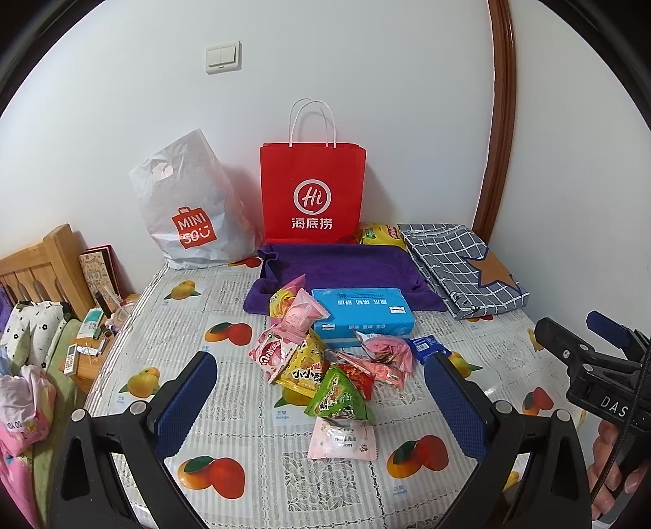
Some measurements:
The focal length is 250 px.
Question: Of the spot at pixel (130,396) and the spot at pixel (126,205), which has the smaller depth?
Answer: The spot at pixel (130,396).

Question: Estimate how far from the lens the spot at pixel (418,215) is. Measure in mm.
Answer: 708 millimeters.

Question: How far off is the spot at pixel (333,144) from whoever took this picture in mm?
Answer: 548 millimeters.

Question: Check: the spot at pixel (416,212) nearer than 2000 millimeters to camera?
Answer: Yep.

